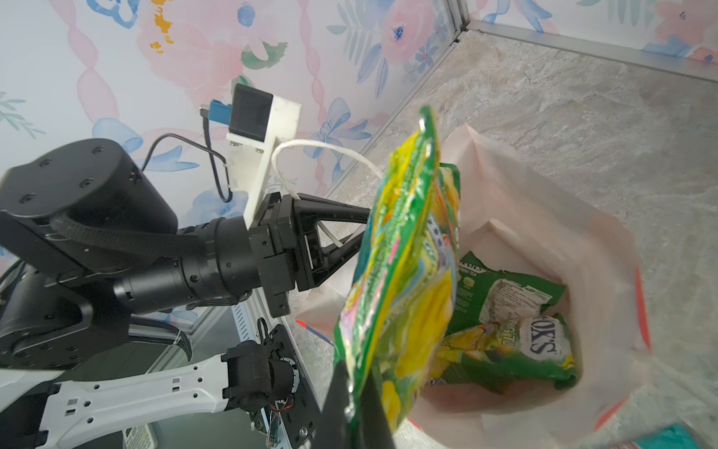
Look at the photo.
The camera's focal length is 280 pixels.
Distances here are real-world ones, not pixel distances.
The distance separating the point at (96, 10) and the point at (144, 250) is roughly 39.3 centimetres.
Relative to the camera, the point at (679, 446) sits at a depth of 27.8 centimetres.
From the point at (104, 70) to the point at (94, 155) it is 35.3 centimetres.
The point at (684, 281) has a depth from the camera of 32.2 centimetres.
